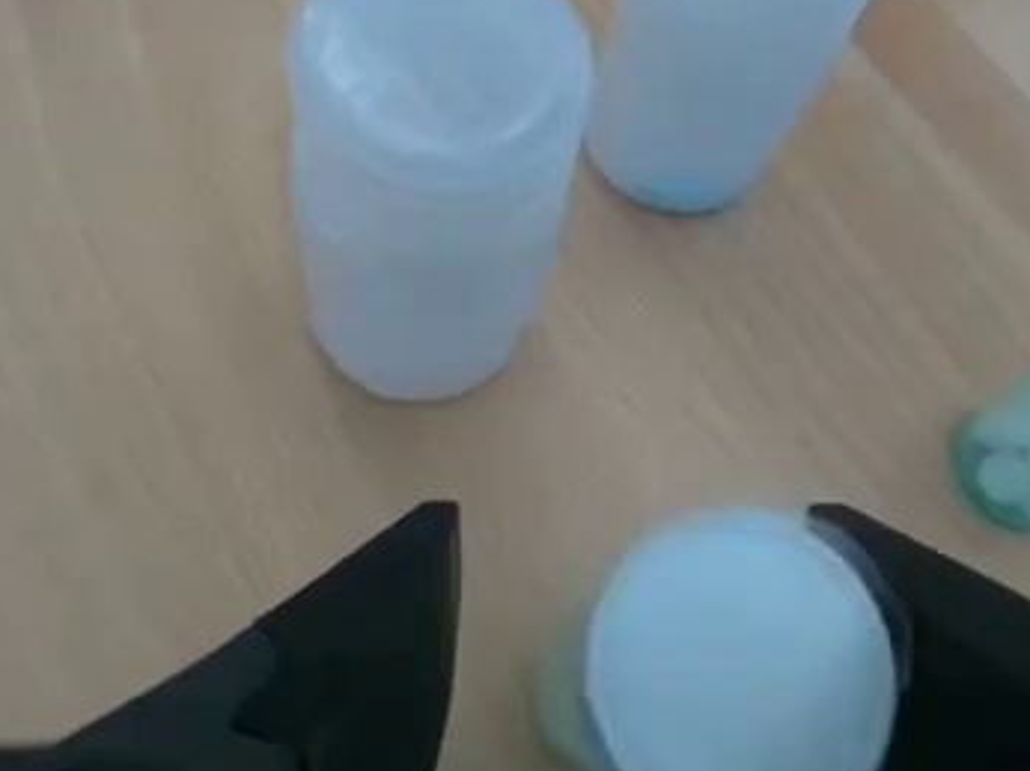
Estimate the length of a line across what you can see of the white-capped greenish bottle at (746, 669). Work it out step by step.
Real size ≈ 2.6 cm
Edge pixels: (612, 577), (882, 762)
Size in the image = √((882 - 612)² + (762 - 577)²) = 327 px
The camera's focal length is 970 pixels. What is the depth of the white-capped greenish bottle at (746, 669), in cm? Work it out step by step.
Distance = focal length × real size / size in the image = 970 × 2.6 / 327 = 7.7 cm
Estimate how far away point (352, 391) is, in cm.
14.9
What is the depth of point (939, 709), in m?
0.082
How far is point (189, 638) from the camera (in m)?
0.132
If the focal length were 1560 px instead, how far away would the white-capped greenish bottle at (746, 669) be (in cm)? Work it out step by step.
Distance = focal length × real size / size in the image = 1560 × 2.6 / 327 = 12.4 cm
